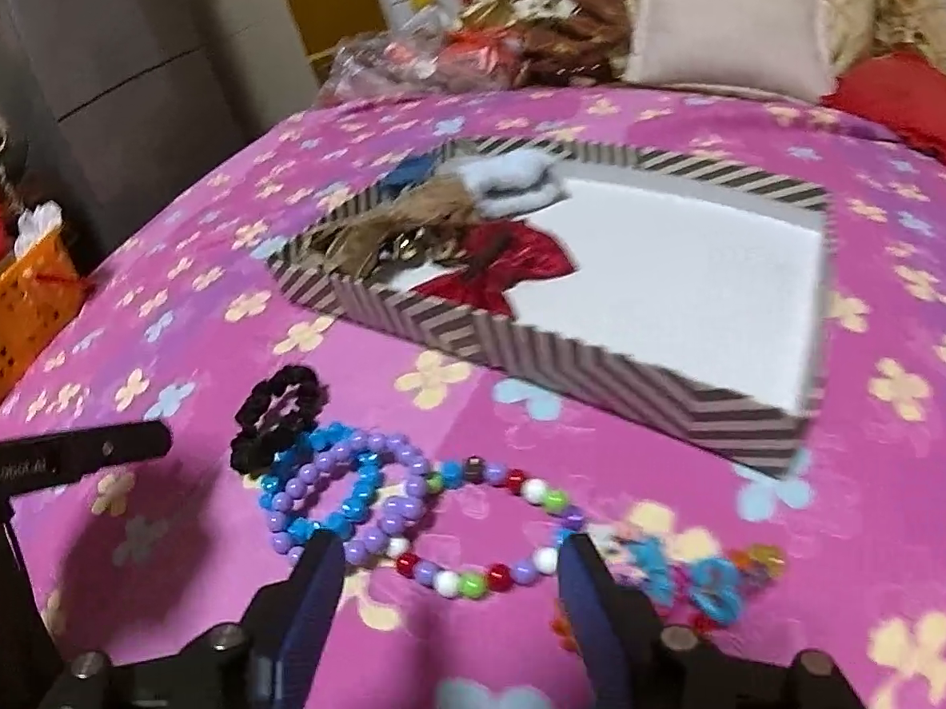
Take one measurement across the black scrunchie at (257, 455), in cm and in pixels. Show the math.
Physical span ≈ 6.0 cm
Edge pixels: (232, 454), (318, 378)
Span in the image = sqrt((318 - 232)^2 + (454 - 378)^2) = 115 px
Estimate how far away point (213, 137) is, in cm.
122.8
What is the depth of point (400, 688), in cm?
14.9
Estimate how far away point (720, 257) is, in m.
0.255
